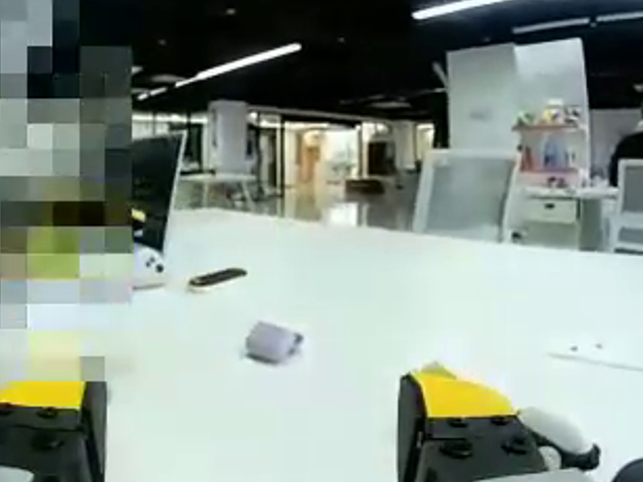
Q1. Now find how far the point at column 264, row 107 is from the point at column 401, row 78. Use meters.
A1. 1.83 m

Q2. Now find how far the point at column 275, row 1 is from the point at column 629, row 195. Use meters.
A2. 3.53 m

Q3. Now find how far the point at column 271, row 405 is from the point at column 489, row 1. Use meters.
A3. 4.27 m

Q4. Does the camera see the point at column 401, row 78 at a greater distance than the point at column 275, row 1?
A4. yes

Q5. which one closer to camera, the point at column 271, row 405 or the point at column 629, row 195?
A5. the point at column 271, row 405

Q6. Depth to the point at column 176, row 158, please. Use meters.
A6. 0.77 m

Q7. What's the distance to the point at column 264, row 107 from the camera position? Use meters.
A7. 5.21 m

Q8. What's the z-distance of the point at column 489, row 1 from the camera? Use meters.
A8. 3.53 m

